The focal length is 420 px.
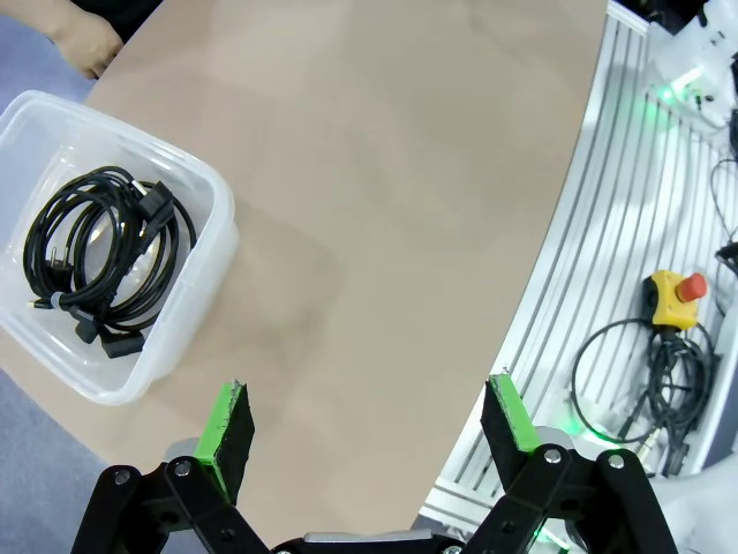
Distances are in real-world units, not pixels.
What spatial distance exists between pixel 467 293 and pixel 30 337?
413 millimetres

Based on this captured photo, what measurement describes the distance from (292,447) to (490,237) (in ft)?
0.943

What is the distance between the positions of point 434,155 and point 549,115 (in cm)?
16.0

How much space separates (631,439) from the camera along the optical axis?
0.468m

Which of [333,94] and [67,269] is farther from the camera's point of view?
[333,94]

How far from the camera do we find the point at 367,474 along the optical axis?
1.232ft

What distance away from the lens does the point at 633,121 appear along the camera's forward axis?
0.608 metres

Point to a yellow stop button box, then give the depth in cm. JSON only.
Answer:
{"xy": [674, 294], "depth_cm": 50.0}

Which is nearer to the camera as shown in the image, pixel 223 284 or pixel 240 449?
pixel 240 449

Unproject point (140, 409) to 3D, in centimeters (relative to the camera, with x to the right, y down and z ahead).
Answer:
(-23.7, 13.0, 37.8)

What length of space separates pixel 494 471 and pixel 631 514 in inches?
20.14

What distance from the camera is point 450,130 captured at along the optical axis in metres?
0.431

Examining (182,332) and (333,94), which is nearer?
(182,332)

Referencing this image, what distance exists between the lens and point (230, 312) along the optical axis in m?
0.396

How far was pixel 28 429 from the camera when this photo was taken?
1.193 meters

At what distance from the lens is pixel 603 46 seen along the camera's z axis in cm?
63.2

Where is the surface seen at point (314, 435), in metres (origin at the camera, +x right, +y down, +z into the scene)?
(-0.051, 0.145, 0.380)

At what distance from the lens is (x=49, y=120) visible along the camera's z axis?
1.129 ft
